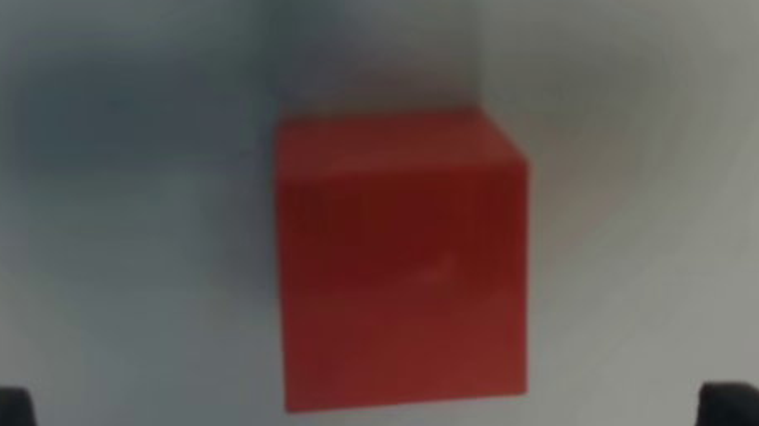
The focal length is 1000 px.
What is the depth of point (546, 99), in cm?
19.0
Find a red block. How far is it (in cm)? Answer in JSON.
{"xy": [401, 207], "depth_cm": 15.2}
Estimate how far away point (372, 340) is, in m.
0.158
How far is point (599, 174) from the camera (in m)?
0.195
